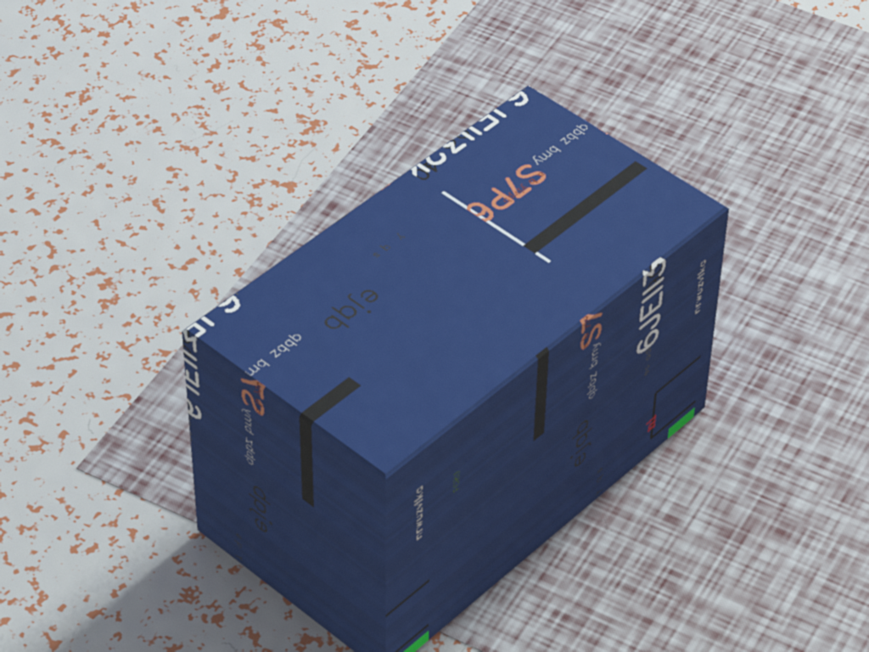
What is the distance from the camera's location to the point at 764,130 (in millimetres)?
800

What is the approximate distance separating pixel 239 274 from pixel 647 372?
0.132 m

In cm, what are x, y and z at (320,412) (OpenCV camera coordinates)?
(-2.6, 2.0, 62.1)

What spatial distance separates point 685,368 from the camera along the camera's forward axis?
700 mm

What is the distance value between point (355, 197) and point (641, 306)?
0.463 feet

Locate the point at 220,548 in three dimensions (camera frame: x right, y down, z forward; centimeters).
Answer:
(-5.4, 5.6, 68.9)

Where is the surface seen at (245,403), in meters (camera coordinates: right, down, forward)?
(-0.044, 0.018, 0.636)

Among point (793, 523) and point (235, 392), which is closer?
point (235, 392)

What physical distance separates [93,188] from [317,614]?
17.0 cm

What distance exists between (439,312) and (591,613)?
8.9cm

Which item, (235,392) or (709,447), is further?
(709,447)

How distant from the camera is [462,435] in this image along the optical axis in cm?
62.6

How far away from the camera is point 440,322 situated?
2.105 feet

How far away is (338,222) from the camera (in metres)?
0.665

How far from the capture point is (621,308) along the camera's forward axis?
25.76 inches

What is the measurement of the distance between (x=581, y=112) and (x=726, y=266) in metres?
0.074

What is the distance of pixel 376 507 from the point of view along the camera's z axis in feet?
2.029

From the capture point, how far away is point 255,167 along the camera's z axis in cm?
78.7

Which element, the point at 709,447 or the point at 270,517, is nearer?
the point at 270,517

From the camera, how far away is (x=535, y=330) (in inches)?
25.20

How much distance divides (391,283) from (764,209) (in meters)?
0.165
